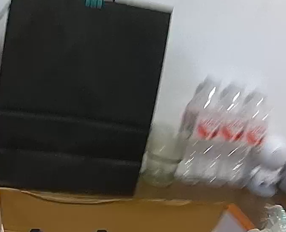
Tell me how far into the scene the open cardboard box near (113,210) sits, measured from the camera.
40.0 cm.
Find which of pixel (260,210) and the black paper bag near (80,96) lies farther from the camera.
Pixel (260,210).
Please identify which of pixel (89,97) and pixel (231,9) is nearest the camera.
Pixel (89,97).
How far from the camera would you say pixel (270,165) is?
69.9 cm.
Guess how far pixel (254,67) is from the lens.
68.8 cm.
